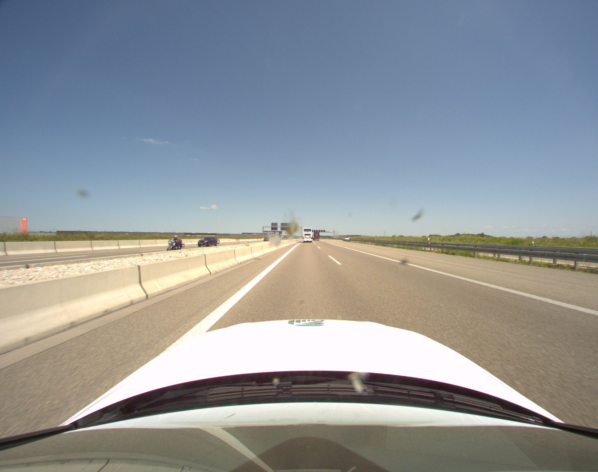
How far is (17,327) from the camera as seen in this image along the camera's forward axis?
10.5ft

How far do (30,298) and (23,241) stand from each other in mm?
29521

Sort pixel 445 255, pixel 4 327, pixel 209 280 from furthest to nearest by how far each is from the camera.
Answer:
pixel 445 255, pixel 209 280, pixel 4 327

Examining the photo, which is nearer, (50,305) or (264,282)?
(50,305)

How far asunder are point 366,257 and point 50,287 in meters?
15.1

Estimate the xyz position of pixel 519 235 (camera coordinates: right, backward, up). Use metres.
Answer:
(28.93, -29.87, -0.07)

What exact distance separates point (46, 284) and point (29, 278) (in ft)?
3.72

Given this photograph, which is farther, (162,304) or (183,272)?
(183,272)

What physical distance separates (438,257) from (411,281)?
368 inches

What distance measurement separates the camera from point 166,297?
5.75 meters

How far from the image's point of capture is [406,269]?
32.4ft

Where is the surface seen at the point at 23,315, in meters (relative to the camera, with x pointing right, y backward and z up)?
(-4.19, -3.35, -1.20)

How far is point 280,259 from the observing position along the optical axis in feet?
49.3

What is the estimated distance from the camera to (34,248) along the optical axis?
20209mm

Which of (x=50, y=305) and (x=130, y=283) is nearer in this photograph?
(x=50, y=305)

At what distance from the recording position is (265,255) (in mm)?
19034

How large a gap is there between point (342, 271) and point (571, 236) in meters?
30.6

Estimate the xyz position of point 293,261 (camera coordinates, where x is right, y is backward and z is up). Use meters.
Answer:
(-0.60, -13.69, -1.65)

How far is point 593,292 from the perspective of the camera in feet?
19.1

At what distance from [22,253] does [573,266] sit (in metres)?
38.5

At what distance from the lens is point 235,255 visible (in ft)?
41.8

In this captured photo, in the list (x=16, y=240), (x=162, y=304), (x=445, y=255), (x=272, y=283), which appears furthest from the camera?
(x=16, y=240)

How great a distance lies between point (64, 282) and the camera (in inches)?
155
